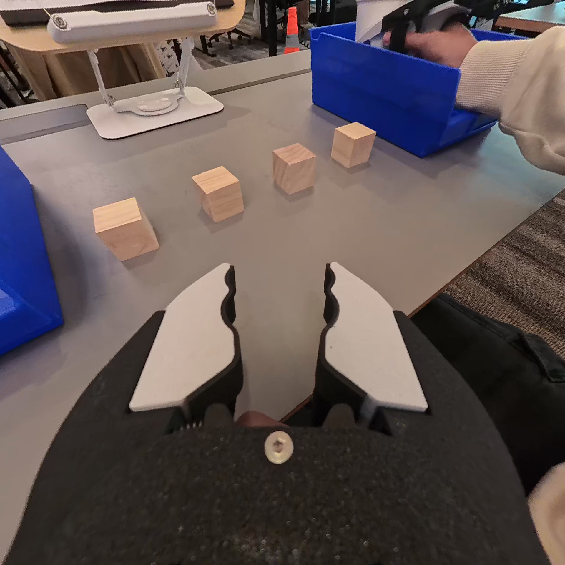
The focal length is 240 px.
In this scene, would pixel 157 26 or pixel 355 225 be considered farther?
pixel 157 26

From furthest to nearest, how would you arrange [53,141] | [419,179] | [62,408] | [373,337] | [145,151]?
[53,141]
[145,151]
[419,179]
[62,408]
[373,337]

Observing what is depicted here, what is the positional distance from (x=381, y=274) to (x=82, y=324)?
0.266 metres

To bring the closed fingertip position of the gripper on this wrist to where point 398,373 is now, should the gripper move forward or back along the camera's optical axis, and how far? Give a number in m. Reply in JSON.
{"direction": "back", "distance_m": 0.075}

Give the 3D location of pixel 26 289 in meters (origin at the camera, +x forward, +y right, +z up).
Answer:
(0.162, -0.175, -0.005)

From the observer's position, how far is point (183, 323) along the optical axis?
0.085m

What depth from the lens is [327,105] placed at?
0.443m

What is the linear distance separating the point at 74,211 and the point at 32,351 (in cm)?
18.0

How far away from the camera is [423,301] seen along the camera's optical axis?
20.8 cm

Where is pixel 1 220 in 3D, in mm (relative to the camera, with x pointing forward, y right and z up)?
(181, -215, 48)

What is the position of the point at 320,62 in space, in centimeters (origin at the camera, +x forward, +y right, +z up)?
(40.4, 6.4, 37.6)

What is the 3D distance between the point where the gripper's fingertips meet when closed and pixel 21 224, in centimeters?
25.1

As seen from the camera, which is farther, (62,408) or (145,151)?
(145,151)

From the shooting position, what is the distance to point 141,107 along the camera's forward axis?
1.439ft

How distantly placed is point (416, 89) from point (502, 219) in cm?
19.5

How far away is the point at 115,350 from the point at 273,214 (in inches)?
7.95

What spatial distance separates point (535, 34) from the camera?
3.572ft

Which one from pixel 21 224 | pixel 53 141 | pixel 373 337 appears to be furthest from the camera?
pixel 53 141

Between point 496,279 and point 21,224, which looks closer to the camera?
point 21,224

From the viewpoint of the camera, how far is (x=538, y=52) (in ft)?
0.842

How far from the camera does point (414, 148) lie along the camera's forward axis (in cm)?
34.6

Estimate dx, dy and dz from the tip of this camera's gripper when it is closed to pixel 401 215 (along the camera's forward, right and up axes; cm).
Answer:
(13.1, 13.9, 6.8)

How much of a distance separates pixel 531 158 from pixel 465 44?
0.558ft

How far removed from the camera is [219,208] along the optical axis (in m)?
0.260

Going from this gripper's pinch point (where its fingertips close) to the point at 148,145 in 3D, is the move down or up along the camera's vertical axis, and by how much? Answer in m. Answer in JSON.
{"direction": "up", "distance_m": 0.211}

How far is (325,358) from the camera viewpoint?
72 mm

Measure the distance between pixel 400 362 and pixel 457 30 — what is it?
47.9cm
